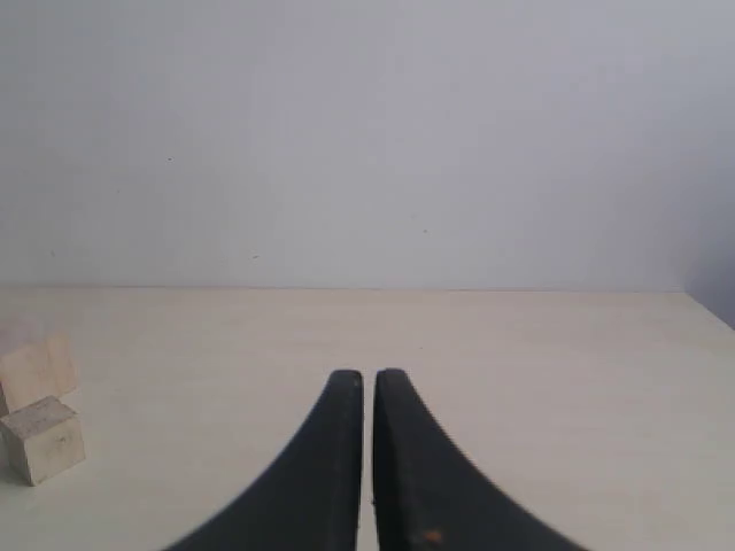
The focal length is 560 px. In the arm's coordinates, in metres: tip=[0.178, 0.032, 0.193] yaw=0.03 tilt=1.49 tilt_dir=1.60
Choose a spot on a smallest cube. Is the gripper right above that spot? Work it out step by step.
Smallest cube: at (44, 439)
Spot straight below the gripper: below the picture
Gap right in the picture ≈ -0.221 m
Gap up in the picture ≈ 0.212 m
Picture right, in the arm's axes = (cos(yaw), sin(yaw)) = (cos(0.03), sin(0.03)) = (1.000, 0.030)
Picture up, in the arm's axes = (-sin(yaw), cos(yaw)) = (-0.030, 1.000)
Move = gap right * picture right + gap up * picture up = -0.221 * (1.000, 0.030) + 0.212 * (-0.030, 1.000) = (-0.227, 0.205) m
Goal = tip + move = (0.178, 0.032) + (-0.227, 0.205) = (-0.049, 0.237) m
Distance to move = sqrt((-0.227)^2 + 0.205^2) = 0.306 m
Lined up (within 0.02 m)? 0.306 >= 0.02, so no
